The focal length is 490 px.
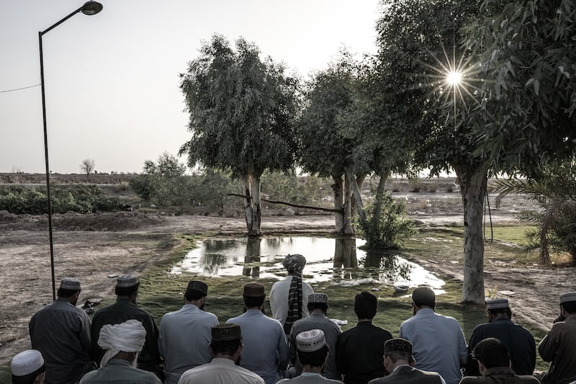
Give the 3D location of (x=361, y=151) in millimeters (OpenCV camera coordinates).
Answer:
(3449, -1903, 22969)

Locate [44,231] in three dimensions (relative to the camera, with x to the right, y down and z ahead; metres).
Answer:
(-14.97, 2.43, 29.89)

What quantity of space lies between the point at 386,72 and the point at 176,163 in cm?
3906

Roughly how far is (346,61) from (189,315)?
22593 mm

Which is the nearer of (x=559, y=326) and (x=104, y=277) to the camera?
(x=559, y=326)

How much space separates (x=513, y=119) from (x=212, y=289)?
391 inches

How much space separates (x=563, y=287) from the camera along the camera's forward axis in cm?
1316

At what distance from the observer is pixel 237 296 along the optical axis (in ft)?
41.3

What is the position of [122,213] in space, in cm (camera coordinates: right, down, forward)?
(-1183, 154, 3469)

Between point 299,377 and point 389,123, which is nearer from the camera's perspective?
point 299,377

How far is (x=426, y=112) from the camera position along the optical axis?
1023 centimetres

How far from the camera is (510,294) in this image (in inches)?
491

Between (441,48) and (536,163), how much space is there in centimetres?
402

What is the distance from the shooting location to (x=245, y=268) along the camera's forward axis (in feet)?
58.2

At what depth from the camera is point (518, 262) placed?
1759 cm

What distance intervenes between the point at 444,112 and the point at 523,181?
31.8ft

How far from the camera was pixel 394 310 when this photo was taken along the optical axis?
35.6 feet

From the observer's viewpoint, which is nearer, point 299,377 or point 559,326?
point 299,377

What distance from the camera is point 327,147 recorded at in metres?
24.6

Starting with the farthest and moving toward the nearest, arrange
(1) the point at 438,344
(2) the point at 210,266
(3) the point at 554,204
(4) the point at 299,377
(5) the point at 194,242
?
(5) the point at 194,242 → (2) the point at 210,266 → (3) the point at 554,204 → (1) the point at 438,344 → (4) the point at 299,377

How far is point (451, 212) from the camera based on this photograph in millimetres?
43562

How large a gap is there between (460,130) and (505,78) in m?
4.94

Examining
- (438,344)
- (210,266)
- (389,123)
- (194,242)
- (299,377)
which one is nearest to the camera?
(299,377)
